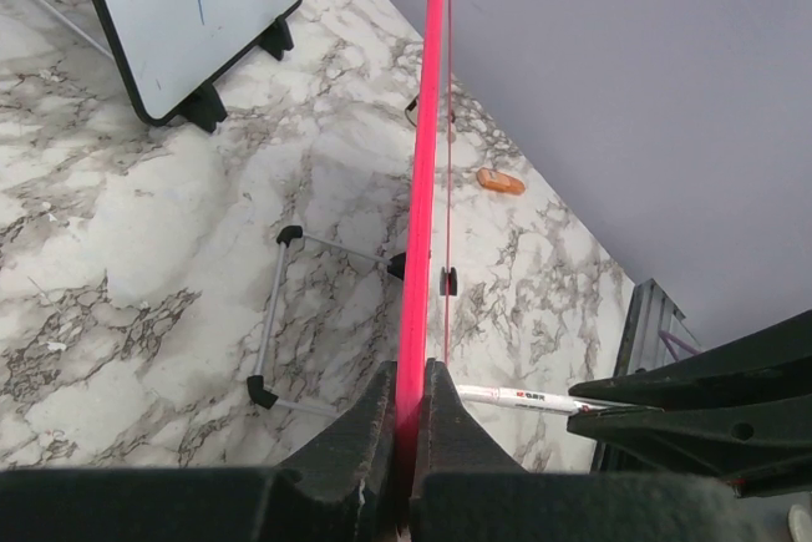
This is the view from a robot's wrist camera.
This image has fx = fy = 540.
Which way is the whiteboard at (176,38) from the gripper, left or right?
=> Left, that's it.
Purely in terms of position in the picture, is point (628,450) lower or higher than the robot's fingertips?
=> In the picture, point (628,450) appears lower than the robot's fingertips.
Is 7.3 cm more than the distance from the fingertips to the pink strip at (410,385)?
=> yes
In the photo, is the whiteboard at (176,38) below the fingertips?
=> No.
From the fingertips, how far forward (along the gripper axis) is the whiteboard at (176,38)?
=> About 31.6 cm along the axis.
